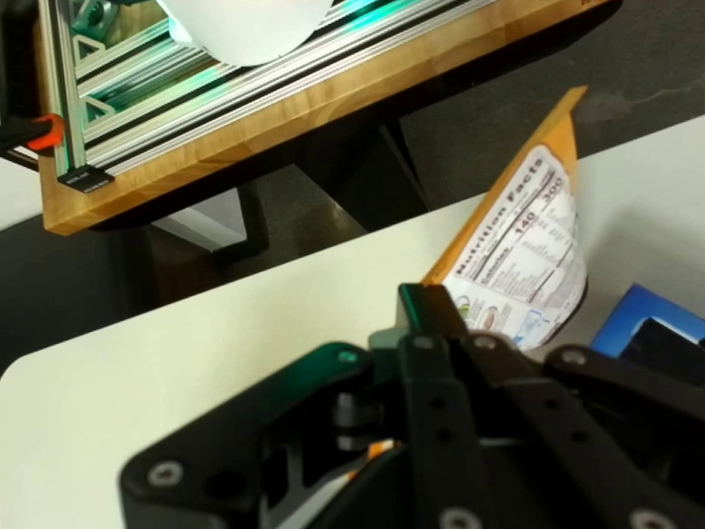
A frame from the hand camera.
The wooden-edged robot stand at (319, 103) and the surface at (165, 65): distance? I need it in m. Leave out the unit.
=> 0.153
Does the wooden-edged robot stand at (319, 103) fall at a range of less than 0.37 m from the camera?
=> no
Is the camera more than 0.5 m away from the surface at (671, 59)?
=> yes
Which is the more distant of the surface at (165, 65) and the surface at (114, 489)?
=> surface at (165, 65)
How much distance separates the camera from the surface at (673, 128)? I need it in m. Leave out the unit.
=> 0.369
